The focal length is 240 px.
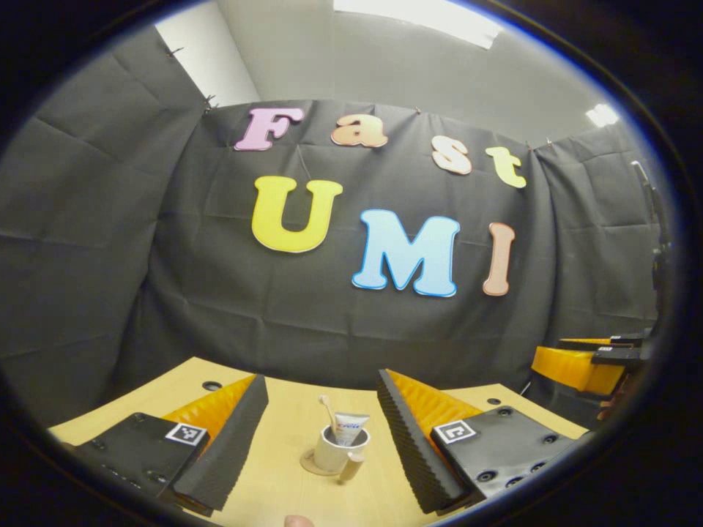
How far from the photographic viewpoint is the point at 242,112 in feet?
3.32

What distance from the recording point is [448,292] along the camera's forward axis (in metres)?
0.91

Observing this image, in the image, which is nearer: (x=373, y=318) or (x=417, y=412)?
(x=417, y=412)

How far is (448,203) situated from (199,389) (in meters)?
1.25

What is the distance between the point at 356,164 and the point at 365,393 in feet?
3.56

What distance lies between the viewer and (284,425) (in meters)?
0.42

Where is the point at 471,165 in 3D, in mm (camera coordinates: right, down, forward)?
(651, -582, 1026)

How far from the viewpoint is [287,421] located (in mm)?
438

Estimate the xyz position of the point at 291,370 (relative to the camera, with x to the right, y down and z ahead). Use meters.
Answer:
(-0.231, 0.490, 0.826)

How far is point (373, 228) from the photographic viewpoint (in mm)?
946

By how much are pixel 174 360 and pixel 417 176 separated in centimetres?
150.0

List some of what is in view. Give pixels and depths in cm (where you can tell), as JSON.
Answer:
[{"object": "white cup", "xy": [335, 454]}, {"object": "pale toothbrush", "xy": [327, 412]}, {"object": "wooden desktop", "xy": [286, 424], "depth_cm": 42.2}, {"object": "round tan coaster", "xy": [309, 467]}, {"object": "white toothpaste tube", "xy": [351, 429]}]

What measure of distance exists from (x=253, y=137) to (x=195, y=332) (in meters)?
1.12

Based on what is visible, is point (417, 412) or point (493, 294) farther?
point (493, 294)

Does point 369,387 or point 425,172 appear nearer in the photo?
point 369,387

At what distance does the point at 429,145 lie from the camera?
3.531ft

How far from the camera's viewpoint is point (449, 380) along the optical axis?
0.86 meters

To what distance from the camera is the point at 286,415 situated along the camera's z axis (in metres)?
0.47
